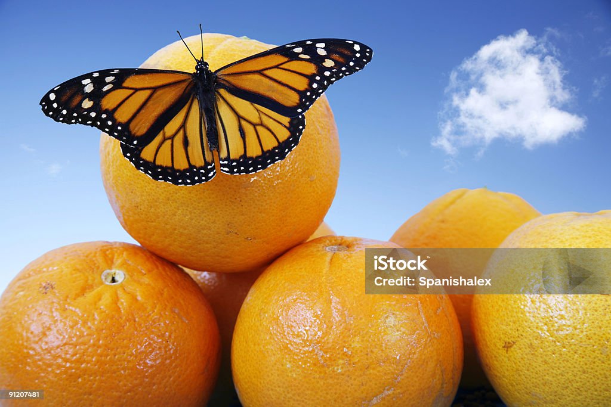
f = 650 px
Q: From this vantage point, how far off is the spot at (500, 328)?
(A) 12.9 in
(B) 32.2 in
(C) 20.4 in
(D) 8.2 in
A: D
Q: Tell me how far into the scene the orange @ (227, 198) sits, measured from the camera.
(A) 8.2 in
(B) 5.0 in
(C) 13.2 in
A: A
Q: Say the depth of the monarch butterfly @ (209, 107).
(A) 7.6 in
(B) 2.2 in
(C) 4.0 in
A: A
